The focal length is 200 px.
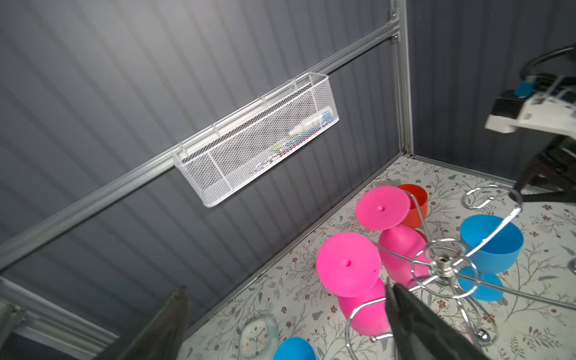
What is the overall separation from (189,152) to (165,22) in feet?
0.803

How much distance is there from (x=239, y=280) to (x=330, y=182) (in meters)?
0.467

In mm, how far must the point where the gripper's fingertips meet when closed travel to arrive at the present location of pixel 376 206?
252

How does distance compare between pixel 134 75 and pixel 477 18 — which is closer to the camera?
pixel 134 75

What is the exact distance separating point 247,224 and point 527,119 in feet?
2.070

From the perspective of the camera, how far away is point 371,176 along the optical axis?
0.844m

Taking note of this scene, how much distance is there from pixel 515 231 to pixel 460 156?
0.480 metres

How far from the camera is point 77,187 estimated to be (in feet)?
1.393

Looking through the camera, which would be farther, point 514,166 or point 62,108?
point 514,166

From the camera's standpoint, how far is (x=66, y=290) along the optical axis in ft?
1.553

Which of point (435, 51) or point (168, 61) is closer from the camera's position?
point (168, 61)

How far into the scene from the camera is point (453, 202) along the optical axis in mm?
617

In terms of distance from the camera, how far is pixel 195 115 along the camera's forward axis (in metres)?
0.482

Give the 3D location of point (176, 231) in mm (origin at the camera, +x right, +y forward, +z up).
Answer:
(-306, 552, -131)

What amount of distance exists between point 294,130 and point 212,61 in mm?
239

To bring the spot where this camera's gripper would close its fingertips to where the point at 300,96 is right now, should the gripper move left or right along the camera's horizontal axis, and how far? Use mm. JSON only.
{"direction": "right", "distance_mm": 28}

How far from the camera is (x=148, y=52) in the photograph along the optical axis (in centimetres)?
40.4

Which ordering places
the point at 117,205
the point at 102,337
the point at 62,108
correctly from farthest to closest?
the point at 102,337
the point at 117,205
the point at 62,108

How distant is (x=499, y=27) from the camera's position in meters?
0.491

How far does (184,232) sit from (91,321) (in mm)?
302

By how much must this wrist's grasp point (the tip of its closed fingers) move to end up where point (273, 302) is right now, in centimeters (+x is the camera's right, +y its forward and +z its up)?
(-4.4, 51.0, -29.2)

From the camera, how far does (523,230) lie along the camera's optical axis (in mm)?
494

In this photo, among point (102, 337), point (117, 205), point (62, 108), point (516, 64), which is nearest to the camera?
point (62, 108)

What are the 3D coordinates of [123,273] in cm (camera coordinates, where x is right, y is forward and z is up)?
(-42.7, 52.2, -22.5)

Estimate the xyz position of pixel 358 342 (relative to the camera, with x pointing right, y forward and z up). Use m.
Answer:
(0.159, 0.459, -0.344)

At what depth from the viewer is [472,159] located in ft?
2.345

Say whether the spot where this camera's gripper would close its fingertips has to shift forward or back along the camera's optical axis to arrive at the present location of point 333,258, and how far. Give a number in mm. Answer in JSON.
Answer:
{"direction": "forward", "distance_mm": 161}
